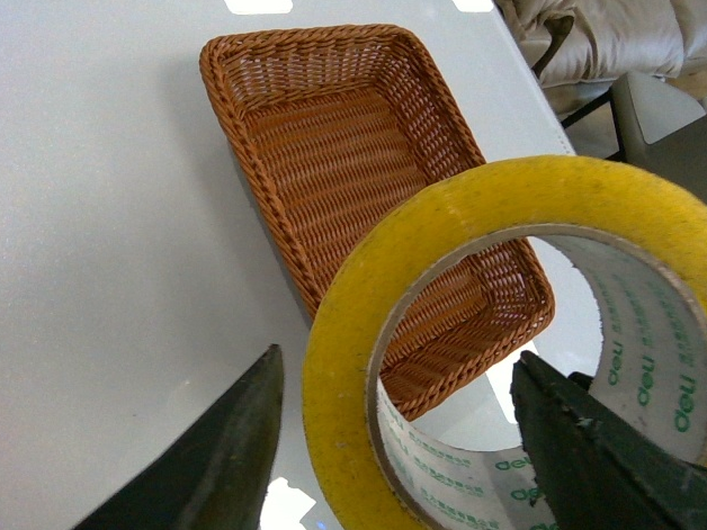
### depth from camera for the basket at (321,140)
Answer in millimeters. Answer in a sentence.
The basket at (321,140) is at a depth of 445 mm.

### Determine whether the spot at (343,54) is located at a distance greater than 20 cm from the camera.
yes

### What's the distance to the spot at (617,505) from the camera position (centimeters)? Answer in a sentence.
The distance between the lens and the spot at (617,505) is 6.6 cm.

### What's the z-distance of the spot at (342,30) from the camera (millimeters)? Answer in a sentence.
Along the camera's viewing axis, the spot at (342,30) is 429 mm out.

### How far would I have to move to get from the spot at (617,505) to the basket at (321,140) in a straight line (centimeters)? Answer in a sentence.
A string stretched from the spot at (617,505) to the basket at (321,140) would measure 41.7 cm.

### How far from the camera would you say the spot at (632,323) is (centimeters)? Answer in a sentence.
From where the picture was taken, the spot at (632,323) is about 12.0 cm away.

